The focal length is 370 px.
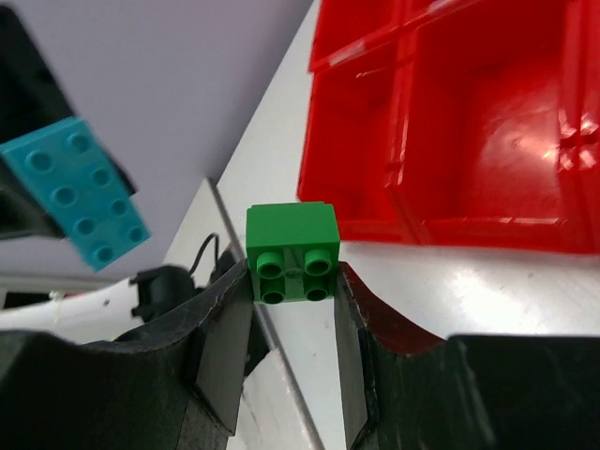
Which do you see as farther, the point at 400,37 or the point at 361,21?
the point at 361,21

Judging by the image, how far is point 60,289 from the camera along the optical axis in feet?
2.398

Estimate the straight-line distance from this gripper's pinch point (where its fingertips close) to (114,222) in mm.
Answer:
87

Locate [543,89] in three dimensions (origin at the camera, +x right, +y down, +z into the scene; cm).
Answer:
(18.2, -10.3, 28.1)

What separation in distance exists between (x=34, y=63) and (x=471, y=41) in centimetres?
29.3

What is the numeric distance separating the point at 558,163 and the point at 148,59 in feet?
1.896

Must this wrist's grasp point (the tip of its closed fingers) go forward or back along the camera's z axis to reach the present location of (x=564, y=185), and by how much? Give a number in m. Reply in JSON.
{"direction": "forward", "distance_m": 0.048}

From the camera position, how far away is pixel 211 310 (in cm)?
9.1

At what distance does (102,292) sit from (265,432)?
0.898ft

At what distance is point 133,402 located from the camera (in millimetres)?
53

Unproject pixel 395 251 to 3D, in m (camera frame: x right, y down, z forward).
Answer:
(0.087, 0.029, 0.367)

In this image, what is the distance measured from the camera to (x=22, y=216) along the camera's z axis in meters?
0.163

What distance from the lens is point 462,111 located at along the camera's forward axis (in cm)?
32.6

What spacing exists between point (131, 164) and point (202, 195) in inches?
5.57

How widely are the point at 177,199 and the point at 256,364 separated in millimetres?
402

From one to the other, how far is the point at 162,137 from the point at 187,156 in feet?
0.192

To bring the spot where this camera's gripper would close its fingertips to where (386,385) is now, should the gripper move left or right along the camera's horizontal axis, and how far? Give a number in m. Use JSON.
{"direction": "right", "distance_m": 0.016}

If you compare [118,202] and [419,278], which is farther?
[419,278]

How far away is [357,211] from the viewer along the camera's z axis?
0.409 metres

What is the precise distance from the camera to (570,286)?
24.9cm

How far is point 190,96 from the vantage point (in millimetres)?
630

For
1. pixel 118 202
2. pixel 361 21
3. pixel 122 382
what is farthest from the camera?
pixel 361 21

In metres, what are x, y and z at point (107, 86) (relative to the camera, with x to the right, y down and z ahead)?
(-0.313, -0.213, 0.570)

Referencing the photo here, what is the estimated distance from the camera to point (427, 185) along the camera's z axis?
295 millimetres

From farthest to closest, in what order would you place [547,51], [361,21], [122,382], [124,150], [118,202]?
[124,150], [361,21], [547,51], [118,202], [122,382]

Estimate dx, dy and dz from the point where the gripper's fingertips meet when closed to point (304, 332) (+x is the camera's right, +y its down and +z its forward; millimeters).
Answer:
(2, 115, 302)
